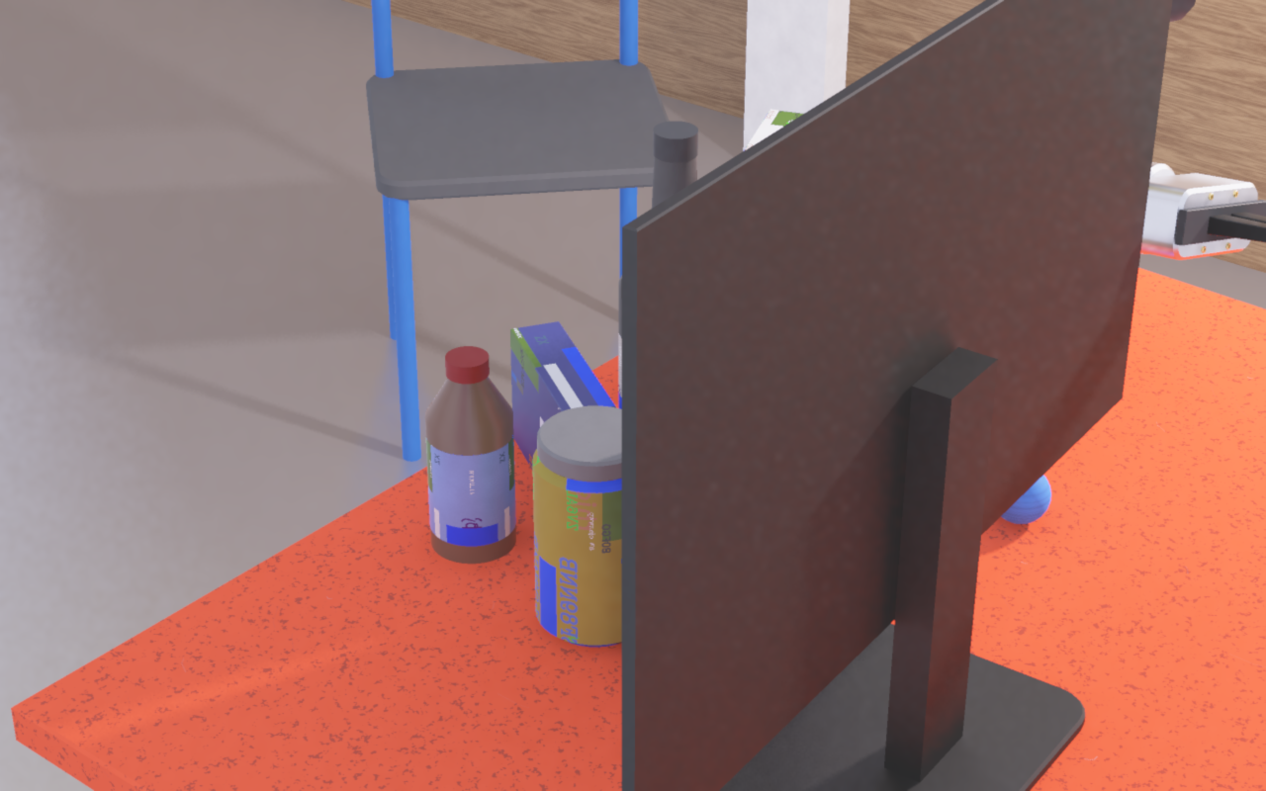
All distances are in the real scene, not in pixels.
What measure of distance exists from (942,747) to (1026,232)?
0.32m

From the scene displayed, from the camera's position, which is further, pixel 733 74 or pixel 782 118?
pixel 733 74

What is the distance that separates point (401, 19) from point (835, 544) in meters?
3.94

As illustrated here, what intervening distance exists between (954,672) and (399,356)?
6.808ft

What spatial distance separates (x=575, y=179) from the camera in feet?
10.79

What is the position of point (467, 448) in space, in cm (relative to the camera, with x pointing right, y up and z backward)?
(-11.3, -3.6, -159.0)

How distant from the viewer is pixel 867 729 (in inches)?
57.58

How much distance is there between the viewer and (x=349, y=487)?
134.85 inches

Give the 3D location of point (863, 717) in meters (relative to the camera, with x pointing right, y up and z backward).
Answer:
(0.146, -0.203, -1.473)

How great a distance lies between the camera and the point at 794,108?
428.3 centimetres

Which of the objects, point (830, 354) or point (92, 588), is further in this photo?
point (92, 588)

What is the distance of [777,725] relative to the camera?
128.2 centimetres

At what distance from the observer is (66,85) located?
4740mm

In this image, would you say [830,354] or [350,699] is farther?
[350,699]

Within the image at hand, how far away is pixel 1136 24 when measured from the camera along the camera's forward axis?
4.663 feet

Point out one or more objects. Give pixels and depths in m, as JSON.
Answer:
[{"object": "jar", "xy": [579, 525], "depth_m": 1.499}]

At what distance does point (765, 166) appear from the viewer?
108.3 cm

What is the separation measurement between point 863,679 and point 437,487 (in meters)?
0.33
